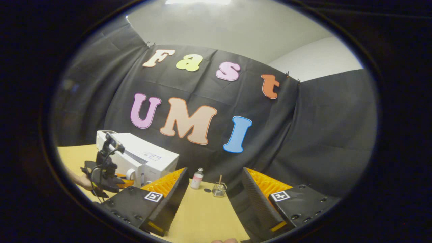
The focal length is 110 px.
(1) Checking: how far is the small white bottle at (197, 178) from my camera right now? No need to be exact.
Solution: 24 in
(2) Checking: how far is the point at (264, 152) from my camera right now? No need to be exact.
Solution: 32 in
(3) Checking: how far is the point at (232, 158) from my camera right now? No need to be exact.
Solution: 31 in
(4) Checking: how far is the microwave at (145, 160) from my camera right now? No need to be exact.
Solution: 15 in
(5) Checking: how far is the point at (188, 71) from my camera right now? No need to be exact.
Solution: 31 in
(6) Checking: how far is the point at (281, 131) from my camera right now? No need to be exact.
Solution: 32 in
